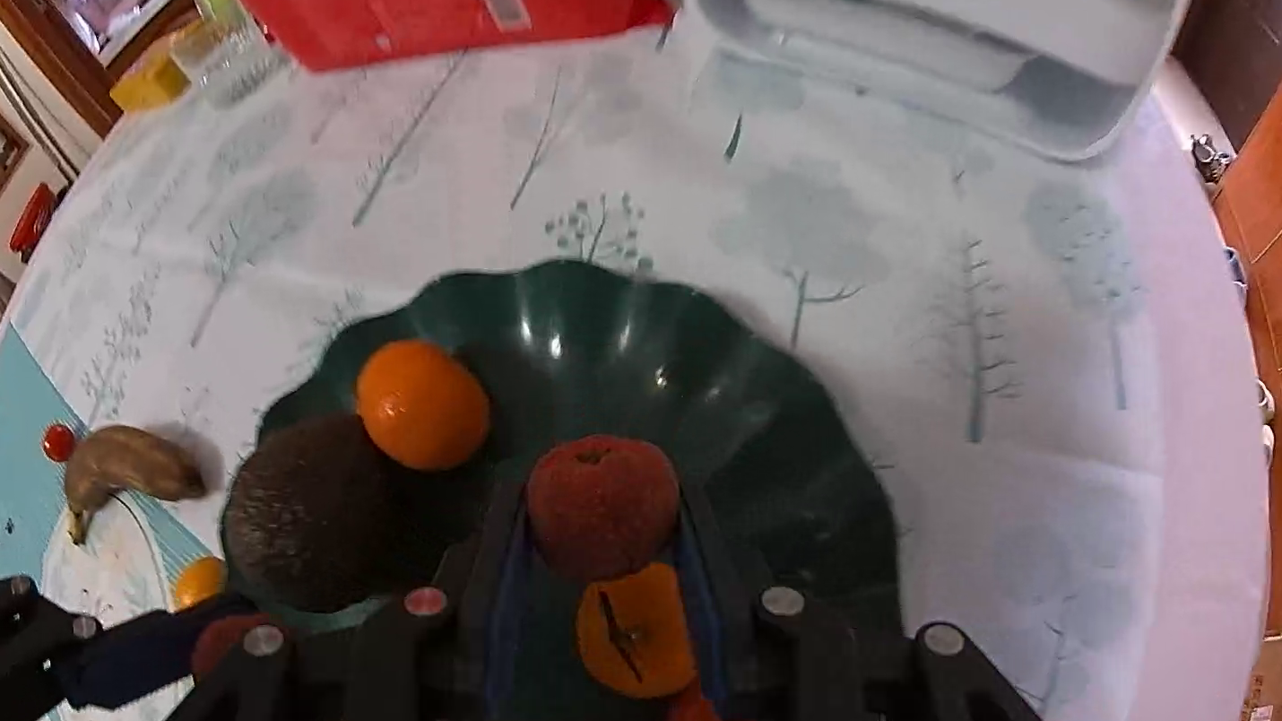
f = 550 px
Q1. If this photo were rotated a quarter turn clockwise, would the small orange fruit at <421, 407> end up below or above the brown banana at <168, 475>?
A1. Below.

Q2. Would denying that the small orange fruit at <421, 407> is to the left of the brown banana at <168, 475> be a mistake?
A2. No.

